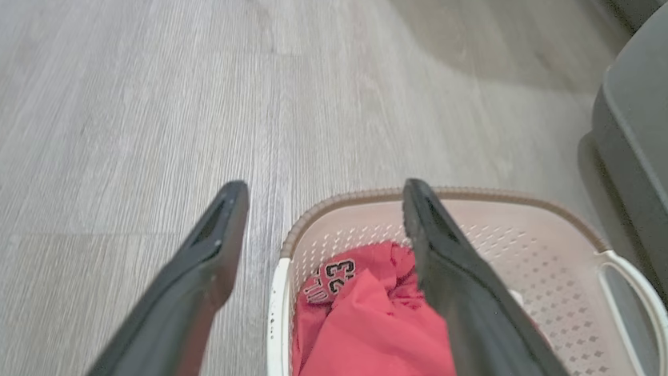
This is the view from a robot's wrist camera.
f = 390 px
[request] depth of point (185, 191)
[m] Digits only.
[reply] 0.491
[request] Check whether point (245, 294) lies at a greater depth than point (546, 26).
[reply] No.
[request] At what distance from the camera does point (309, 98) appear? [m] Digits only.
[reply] 0.586
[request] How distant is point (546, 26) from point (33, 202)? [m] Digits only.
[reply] 0.907
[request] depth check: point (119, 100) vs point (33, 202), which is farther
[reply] point (119, 100)
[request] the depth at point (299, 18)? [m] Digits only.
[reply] 0.669
